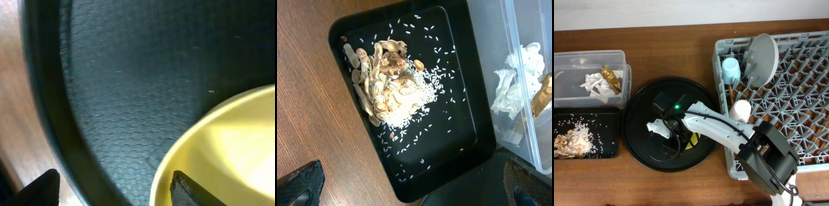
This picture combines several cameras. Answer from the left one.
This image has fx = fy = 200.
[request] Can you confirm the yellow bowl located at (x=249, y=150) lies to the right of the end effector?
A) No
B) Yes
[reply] B
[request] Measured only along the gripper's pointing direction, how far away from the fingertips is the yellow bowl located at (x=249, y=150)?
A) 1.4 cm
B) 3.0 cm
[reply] A
